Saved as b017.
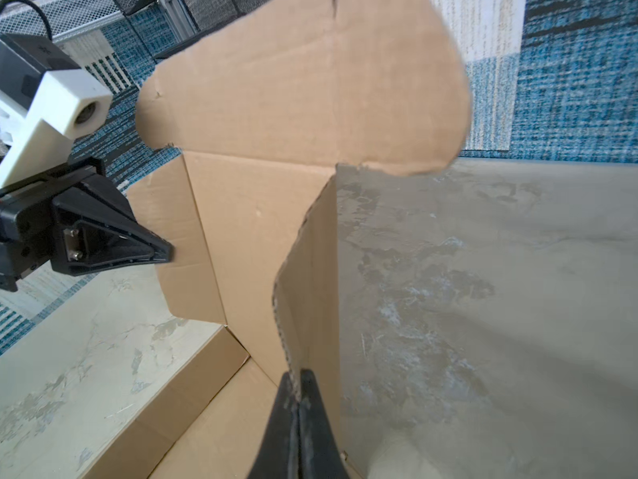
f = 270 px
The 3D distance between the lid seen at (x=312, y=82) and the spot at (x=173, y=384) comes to 261 millimeters.
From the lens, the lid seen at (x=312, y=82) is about 82 millimeters away.
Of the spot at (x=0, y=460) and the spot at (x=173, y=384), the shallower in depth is the spot at (x=173, y=384).
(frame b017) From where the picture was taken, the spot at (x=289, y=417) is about 72 millimeters away.
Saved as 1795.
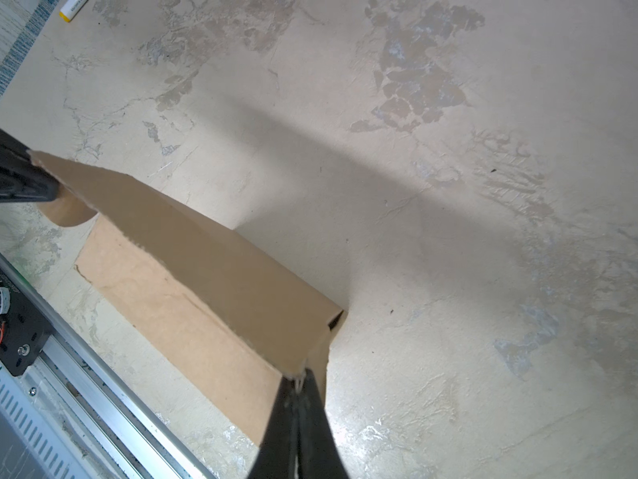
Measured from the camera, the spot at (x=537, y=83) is 278 millimeters away.
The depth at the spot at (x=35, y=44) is 413 millimeters.
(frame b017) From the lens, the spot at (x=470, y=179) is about 355 millimeters away.
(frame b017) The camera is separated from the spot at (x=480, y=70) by 347 millimeters.
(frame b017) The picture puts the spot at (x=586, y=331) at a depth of 209 millimeters.
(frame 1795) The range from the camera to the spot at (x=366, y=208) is 284 millimeters.
